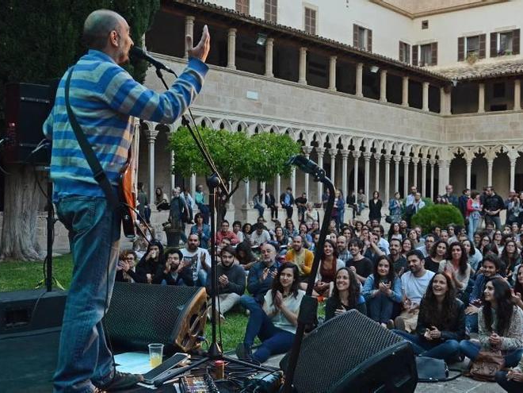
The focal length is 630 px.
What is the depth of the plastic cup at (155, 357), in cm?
421.9
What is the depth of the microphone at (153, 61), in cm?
345.9
